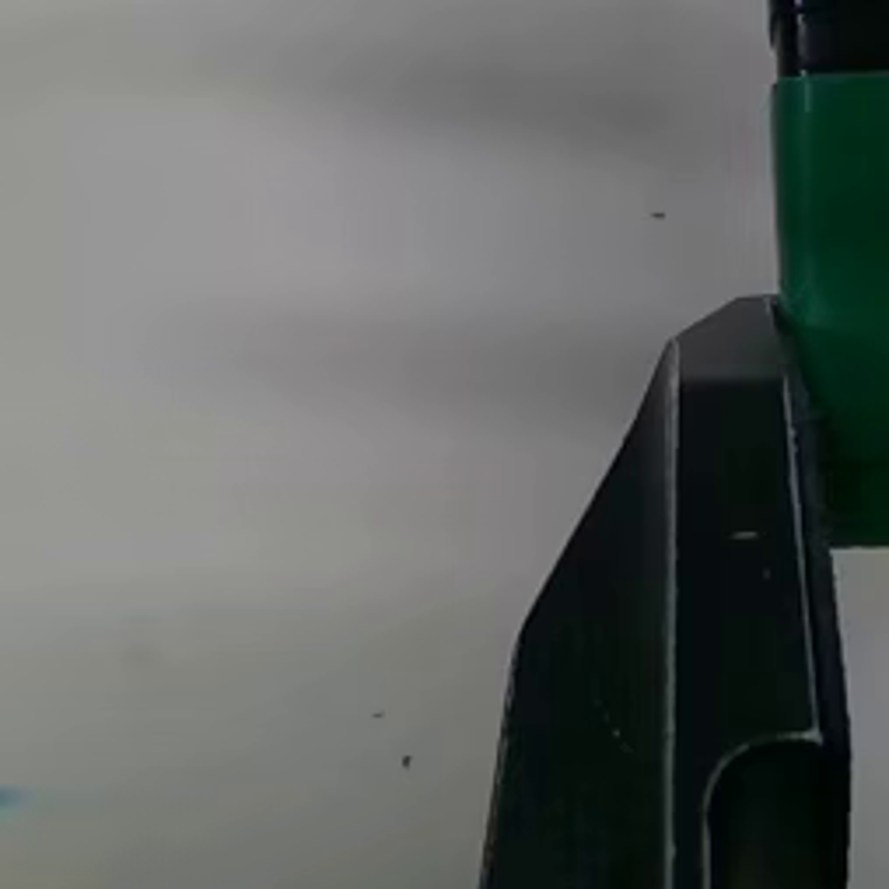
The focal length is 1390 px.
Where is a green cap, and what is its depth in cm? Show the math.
Pixel: (845, 285)
Opposite edges: (844, 75), (856, 541)
Size in pixels = sqrt((856 - 844)**2 + (541 - 75)**2) = 466 px
True size ~ 3.2 cm
Distance = focal length * true size / size in pixels = 1390 * 3.2 / 466 = 9.5 cm
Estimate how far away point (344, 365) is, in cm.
19.6
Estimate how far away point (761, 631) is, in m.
0.064
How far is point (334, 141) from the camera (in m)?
0.204
